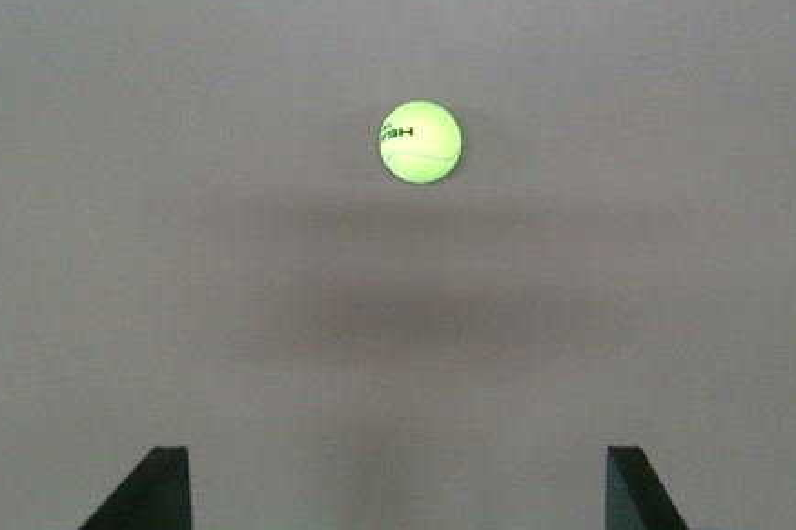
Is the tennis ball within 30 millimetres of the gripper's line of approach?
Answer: no
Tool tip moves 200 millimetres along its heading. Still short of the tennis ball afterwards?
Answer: yes
